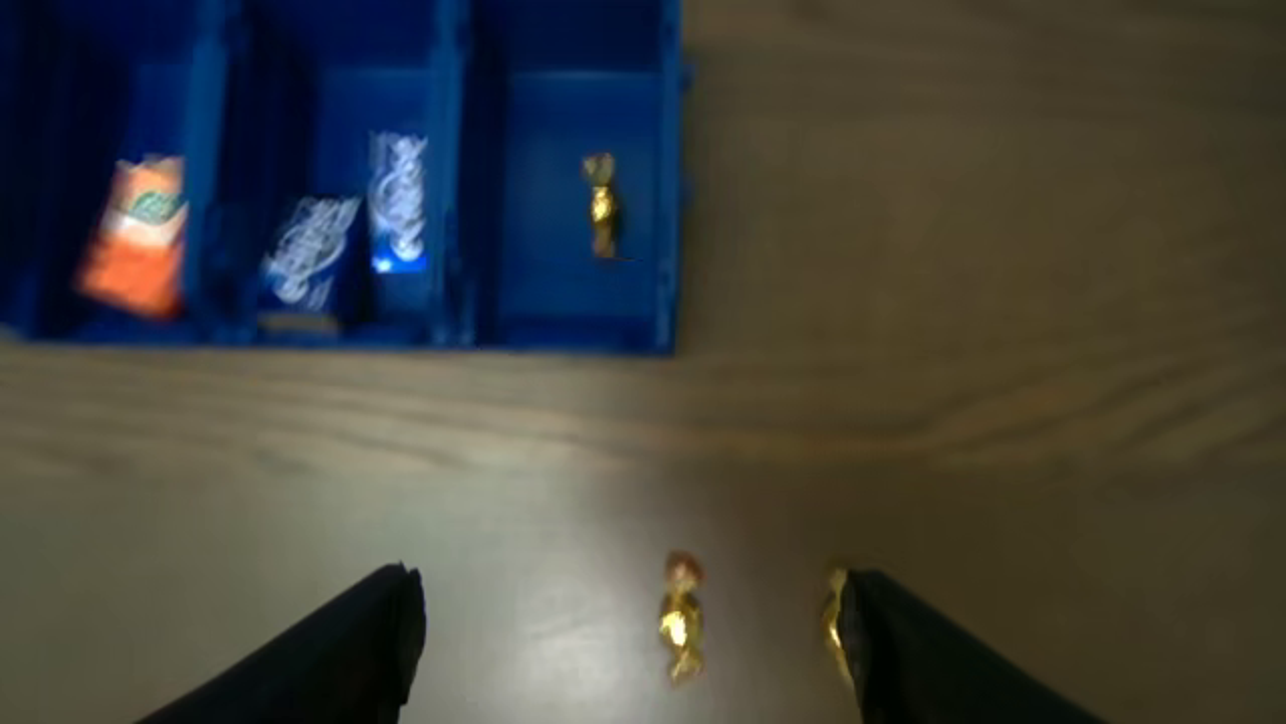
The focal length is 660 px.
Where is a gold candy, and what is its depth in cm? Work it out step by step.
Pixel: (680, 610)
Edges: (681, 554), (681, 682)
Size in the image = 682 - 554 = 128 px
Real size: about 6.2 cm
Depth = focal length * real size / size in the image = 660 * 6.2 / 128 = 32.0 cm
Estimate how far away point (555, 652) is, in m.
0.323
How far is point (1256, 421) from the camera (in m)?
0.346
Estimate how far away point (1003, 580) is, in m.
0.333
